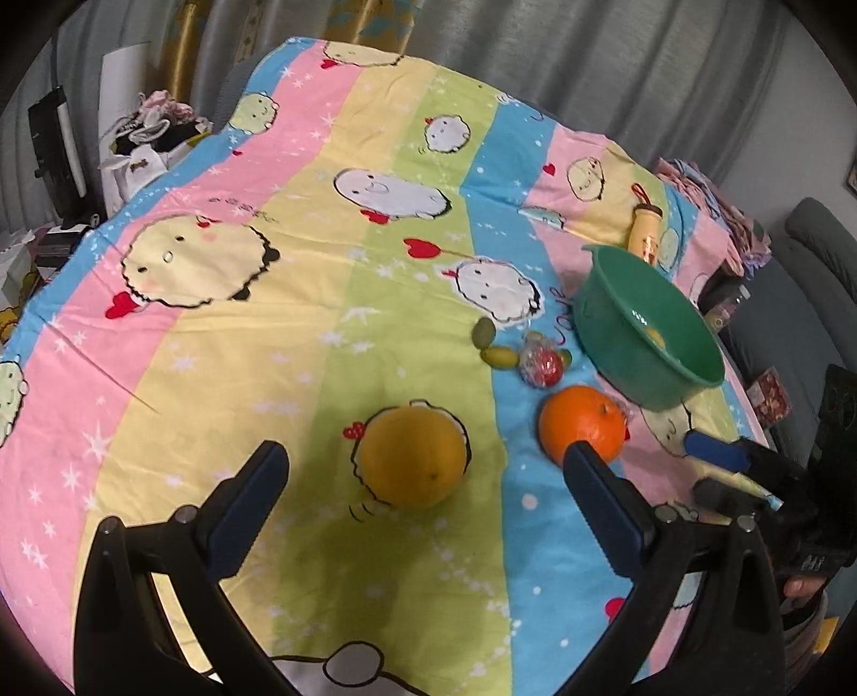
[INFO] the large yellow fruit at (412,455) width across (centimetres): 5.1
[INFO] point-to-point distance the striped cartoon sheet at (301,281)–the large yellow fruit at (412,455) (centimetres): 18.0
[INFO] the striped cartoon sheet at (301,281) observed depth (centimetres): 25.0
